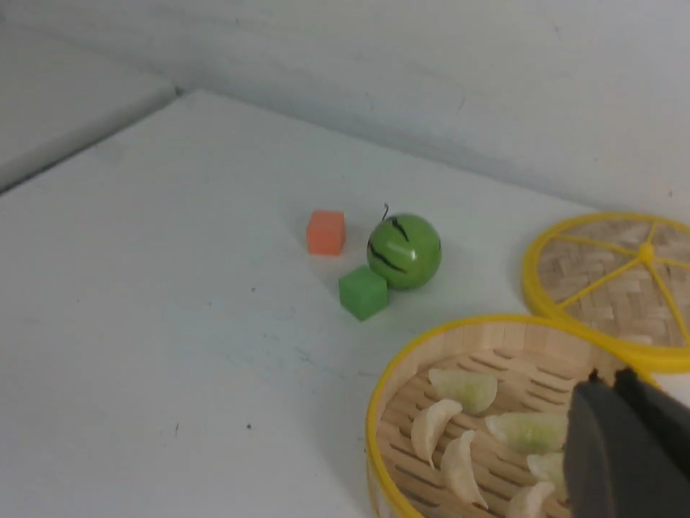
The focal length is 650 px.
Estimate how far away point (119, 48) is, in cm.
121.7
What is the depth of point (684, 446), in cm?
8.8
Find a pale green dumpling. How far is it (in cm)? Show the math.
Pixel: (530, 432)
Opposite edges: (526, 413), (526, 454)
Apparent size = 454 − 413 = 41 px
True size ≈ 3.0 cm
Depth = focal length × true size / apparent size = 650 × 3.0 / 41 = 47.6 cm
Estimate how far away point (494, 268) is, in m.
0.702
